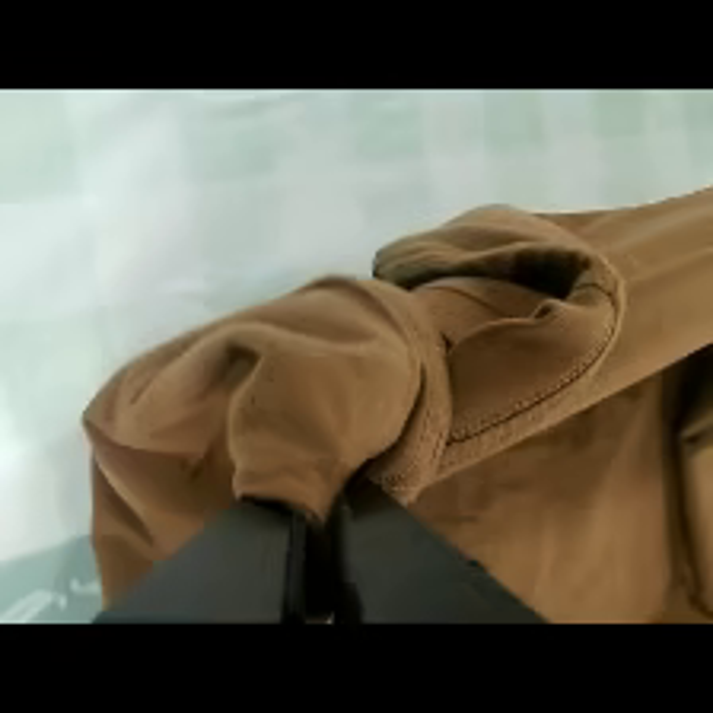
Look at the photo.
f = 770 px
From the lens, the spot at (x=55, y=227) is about 26.1 centimeters away.
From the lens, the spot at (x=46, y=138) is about 25.8 centimeters away.
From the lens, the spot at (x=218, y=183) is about 28.9 centimeters away.
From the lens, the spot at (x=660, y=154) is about 42.4 centimeters away.
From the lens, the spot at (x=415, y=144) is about 33.6 centimeters away.
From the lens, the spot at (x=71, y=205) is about 26.3 centimeters away.
